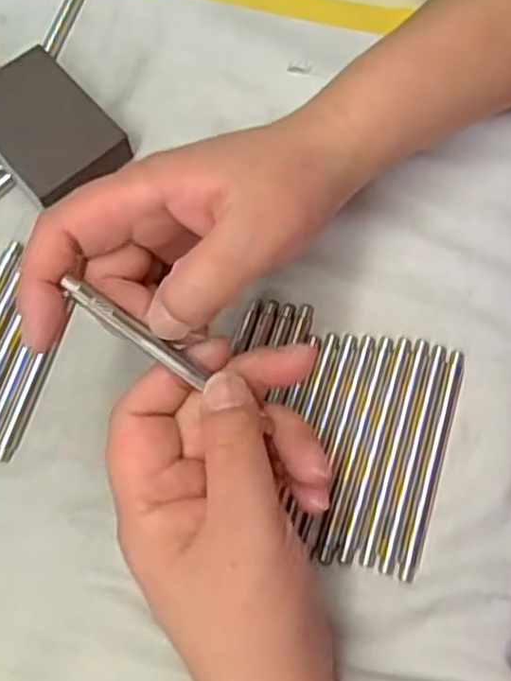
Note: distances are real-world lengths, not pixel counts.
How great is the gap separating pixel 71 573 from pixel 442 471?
161 millimetres

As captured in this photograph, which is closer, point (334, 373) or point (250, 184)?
point (250, 184)

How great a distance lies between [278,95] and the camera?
37.0 cm

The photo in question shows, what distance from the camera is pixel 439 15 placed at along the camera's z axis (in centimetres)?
29.6

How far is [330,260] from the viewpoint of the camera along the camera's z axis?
0.35 metres

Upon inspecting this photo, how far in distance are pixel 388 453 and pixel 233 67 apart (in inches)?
8.10

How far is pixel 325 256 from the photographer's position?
1.167ft

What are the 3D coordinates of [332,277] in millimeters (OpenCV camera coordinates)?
(37, -31, 354)

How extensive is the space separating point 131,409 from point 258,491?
0.182ft

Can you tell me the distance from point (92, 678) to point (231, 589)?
113mm

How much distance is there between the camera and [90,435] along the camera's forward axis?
364 millimetres

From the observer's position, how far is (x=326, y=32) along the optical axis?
1.231ft

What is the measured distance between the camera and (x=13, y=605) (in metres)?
0.35

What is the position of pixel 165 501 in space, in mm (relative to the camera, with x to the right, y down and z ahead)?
(-29, 51, 278)

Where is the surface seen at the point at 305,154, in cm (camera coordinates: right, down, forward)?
(1.9, -7.0, 27.4)

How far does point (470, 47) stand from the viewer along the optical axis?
29.0 cm

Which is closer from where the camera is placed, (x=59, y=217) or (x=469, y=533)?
(x=59, y=217)

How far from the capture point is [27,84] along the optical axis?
0.36 metres

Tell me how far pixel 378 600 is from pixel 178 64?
0.27 m

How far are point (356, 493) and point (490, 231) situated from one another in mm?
133

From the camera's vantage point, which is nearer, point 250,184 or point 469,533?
point 250,184
